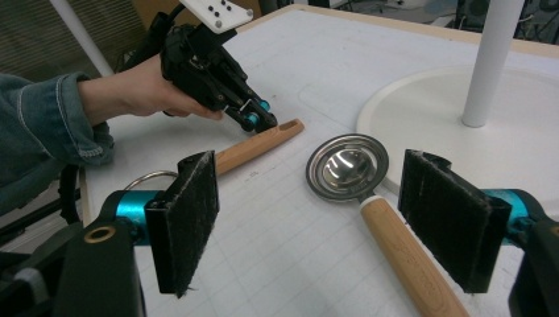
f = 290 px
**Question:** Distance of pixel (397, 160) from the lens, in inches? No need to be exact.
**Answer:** About 10 in

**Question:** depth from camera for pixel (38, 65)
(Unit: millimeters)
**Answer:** About 2112 mm

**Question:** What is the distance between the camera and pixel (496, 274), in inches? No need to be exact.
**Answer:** About 7 in

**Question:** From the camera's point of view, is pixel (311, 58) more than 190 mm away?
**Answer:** Yep

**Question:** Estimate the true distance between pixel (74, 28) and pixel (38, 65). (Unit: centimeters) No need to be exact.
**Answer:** About 59 cm

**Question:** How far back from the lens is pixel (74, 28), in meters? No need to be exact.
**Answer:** About 1.81 m

